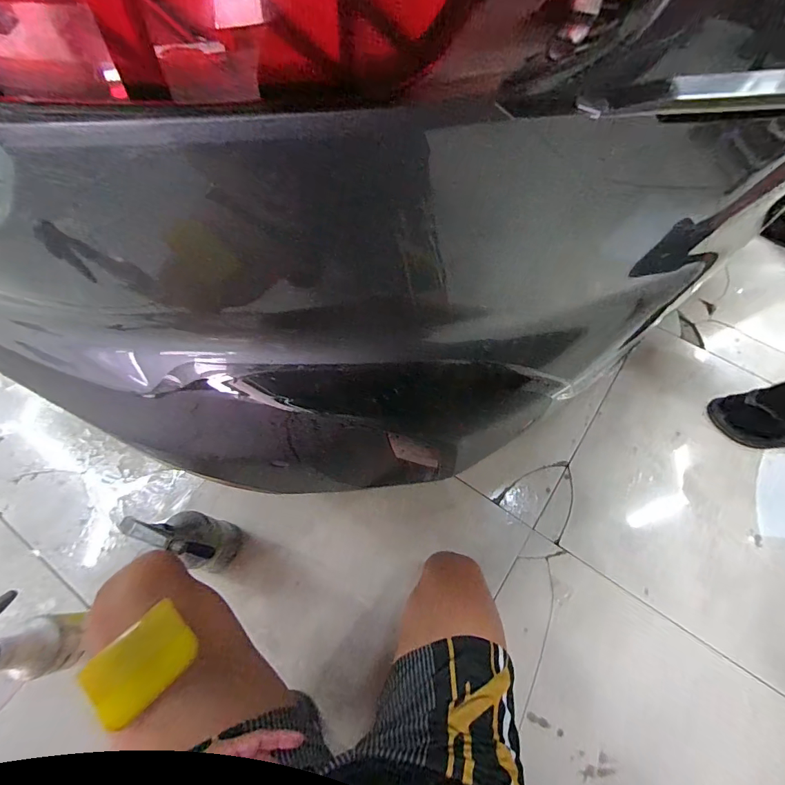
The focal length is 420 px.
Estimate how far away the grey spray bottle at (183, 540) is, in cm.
69.1
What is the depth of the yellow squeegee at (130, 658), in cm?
43.4
